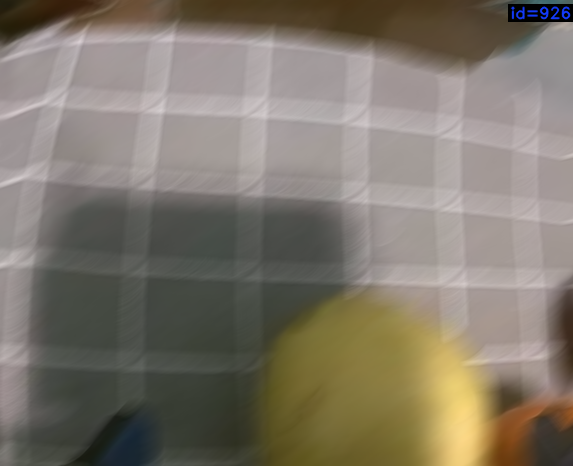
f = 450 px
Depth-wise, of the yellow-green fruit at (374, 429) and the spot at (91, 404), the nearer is the yellow-green fruit at (374, 429).
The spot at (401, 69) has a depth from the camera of eighteen centimetres.
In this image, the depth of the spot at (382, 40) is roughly thirty-seven centimetres.
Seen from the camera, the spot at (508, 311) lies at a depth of seventeen centimetres.
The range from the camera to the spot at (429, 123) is eighteen centimetres.
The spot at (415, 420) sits nine centimetres from the camera.
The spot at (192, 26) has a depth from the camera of thirty-three centimetres.
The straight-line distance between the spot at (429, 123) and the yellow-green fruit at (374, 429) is thirteen centimetres.
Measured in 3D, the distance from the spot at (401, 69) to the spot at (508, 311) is eleven centimetres.
